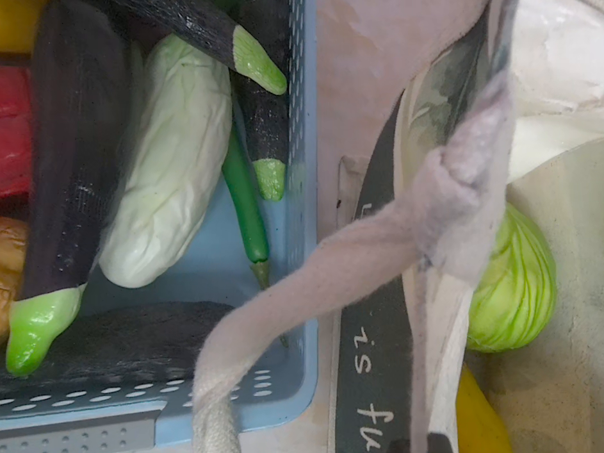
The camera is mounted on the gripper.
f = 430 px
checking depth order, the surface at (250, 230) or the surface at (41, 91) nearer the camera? surface at (41, 91)
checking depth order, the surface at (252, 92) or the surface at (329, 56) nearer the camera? surface at (252, 92)
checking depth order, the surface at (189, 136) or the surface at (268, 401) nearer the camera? surface at (268, 401)
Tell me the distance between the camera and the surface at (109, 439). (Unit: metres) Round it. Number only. 0.19
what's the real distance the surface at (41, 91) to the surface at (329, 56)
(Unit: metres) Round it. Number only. 0.17
